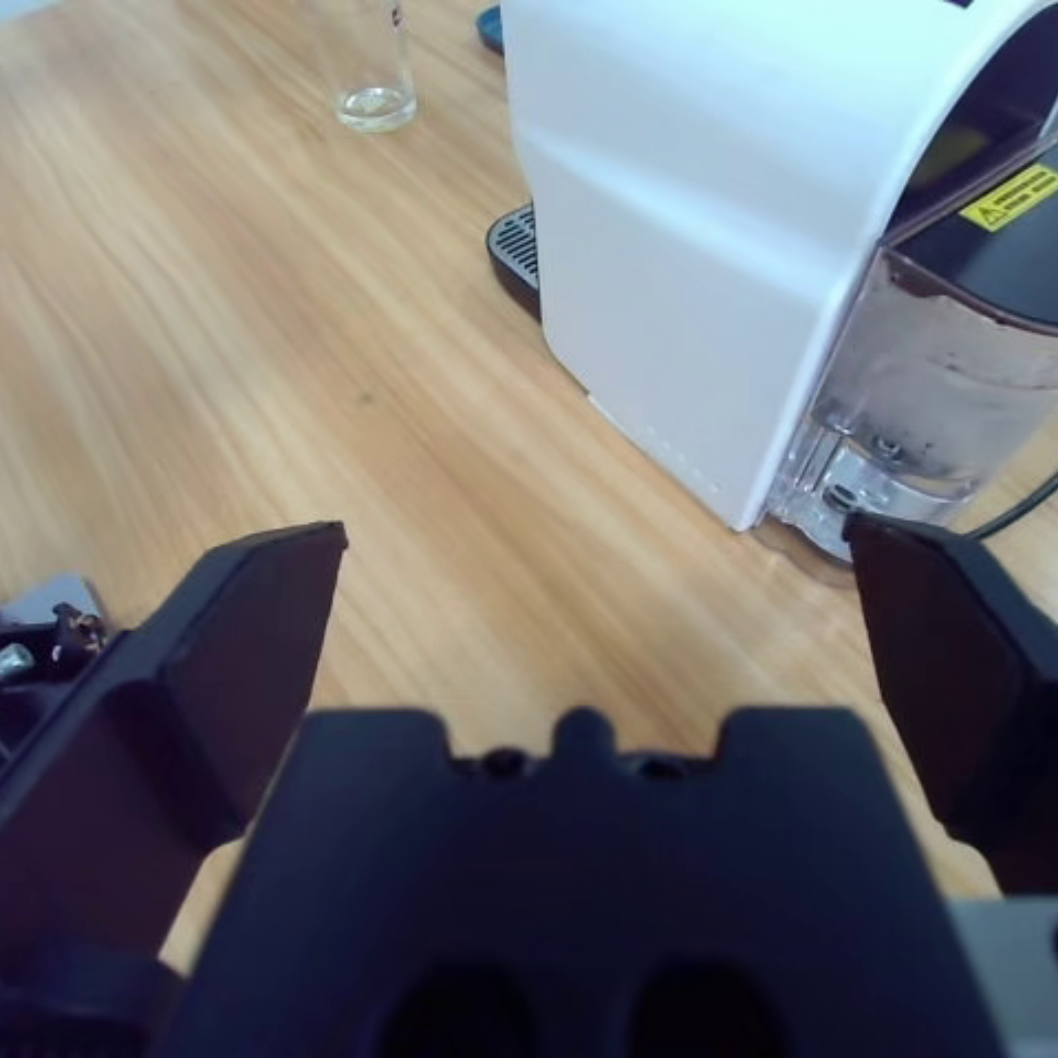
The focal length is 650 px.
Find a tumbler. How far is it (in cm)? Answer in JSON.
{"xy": [375, 67], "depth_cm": 48.7}
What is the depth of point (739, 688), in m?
0.298
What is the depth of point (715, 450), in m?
0.310
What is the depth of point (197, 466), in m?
0.357
